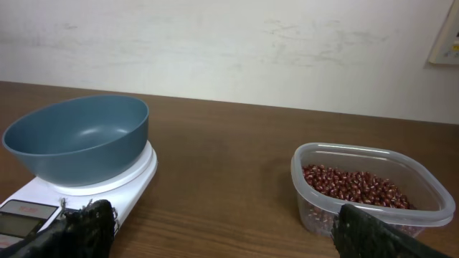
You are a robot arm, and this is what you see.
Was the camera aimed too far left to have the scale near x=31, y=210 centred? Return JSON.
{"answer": "no"}

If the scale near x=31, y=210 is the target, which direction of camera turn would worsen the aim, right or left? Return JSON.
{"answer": "right"}

